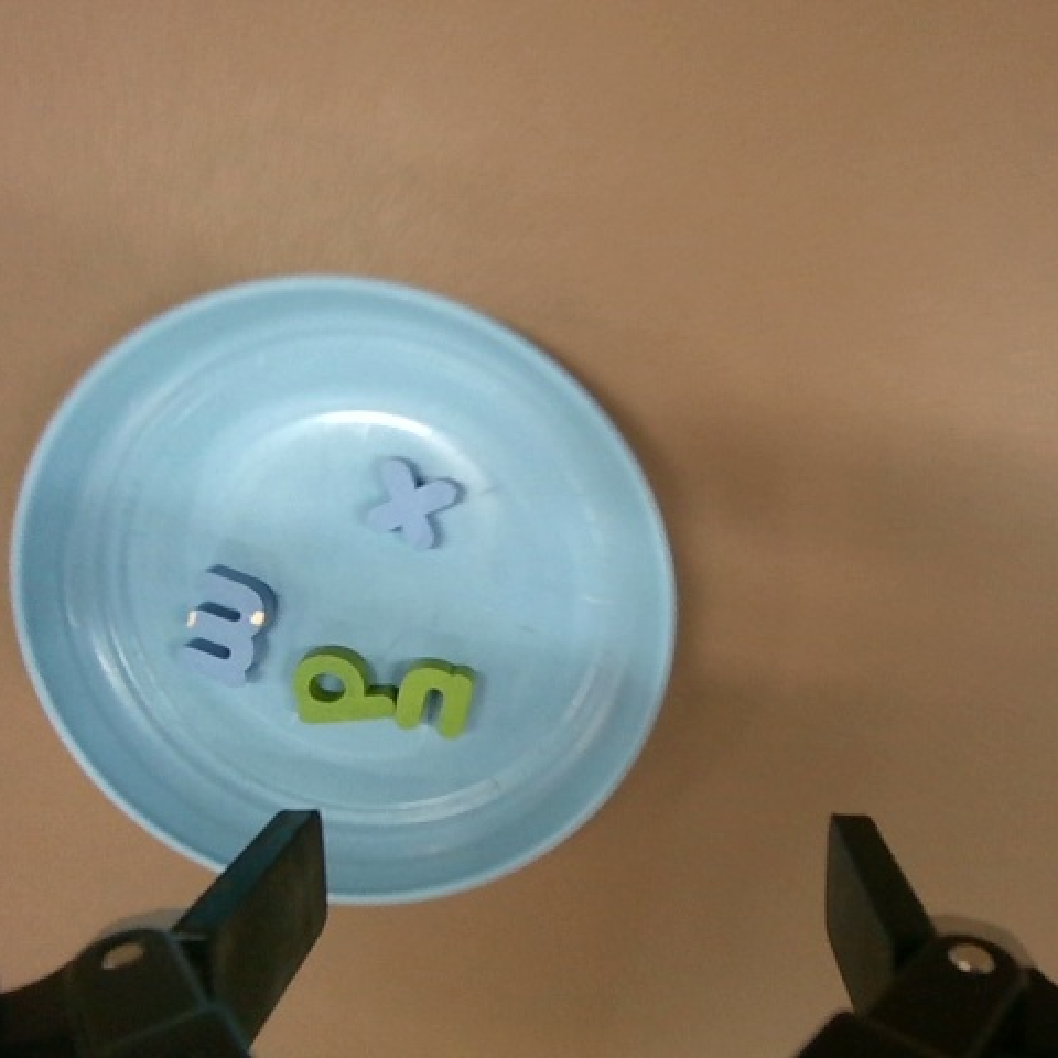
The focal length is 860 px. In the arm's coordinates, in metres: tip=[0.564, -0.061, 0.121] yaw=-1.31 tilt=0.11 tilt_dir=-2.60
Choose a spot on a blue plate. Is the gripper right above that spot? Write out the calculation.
Blue plate: at (232, 439)
Spot straight below the gripper: (585, 653)
Gap right in the image ≈ -0.109 m
Gap up in the image ≈ 0.074 m
Image right, in the arm's axes = (cos(yaw), sin(yaw)) = (cos(-1.31), sin(-1.31)) = (0.258, -0.966)
Image up, in the arm's axes = (-sin(yaw), cos(yaw)) = (0.966, 0.258)
Move = gap right × image right + gap up × image up = -0.109 × (0.258, -0.966) + 0.074 × (0.966, 0.258) = (0.043, 0.124) m
Target = tip + move = (0.564, -0.061) + (0.043, 0.124) = (0.607, 0.063) m
Distance to move = √(0.043² + 0.124²) = 0.131 m
Lined up (within 0.02 m)? 0.131 ≥ 0.02, so no
